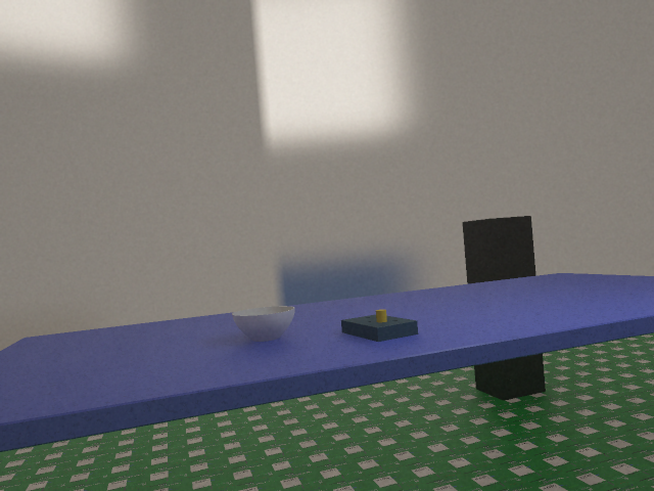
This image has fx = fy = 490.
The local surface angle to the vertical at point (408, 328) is 1 degree.
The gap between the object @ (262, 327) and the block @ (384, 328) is 0.084 meters.
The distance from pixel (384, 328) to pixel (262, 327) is 0.209 meters.
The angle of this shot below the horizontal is 0 degrees.
